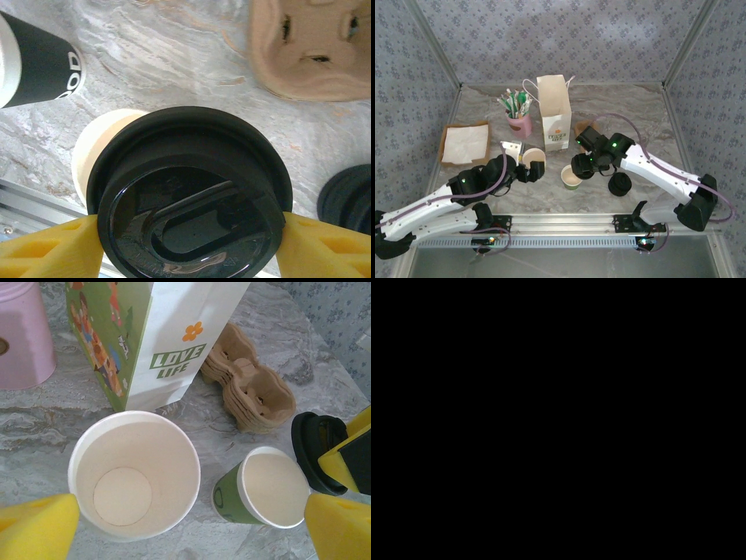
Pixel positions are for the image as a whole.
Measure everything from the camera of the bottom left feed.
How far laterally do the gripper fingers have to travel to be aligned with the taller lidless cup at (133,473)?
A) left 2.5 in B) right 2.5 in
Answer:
A)
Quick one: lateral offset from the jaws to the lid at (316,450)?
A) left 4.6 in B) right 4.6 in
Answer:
B)
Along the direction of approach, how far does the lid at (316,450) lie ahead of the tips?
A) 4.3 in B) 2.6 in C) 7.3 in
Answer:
A)
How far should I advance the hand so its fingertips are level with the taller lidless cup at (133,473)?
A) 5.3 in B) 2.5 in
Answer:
A)
